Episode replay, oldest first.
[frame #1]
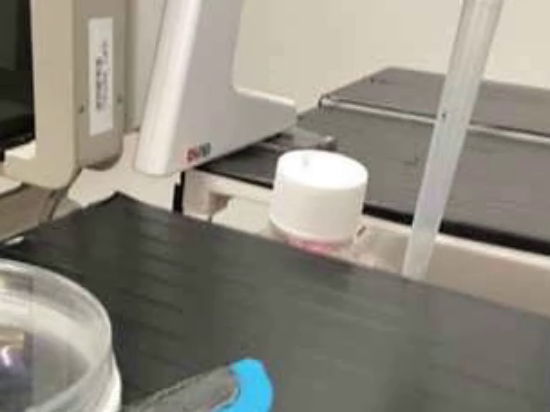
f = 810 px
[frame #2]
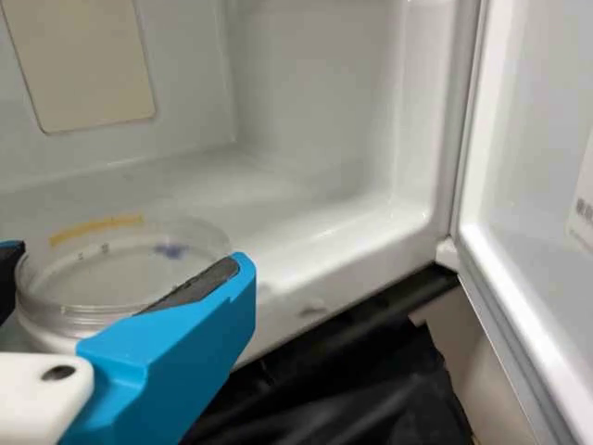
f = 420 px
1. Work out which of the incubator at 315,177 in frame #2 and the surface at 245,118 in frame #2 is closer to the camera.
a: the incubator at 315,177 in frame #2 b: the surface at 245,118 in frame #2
a
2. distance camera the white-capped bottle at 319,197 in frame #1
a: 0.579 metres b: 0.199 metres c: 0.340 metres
c
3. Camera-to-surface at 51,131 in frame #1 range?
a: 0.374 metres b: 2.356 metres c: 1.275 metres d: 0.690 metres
a
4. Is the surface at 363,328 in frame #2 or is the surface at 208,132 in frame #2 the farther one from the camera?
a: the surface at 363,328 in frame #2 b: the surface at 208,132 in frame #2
b
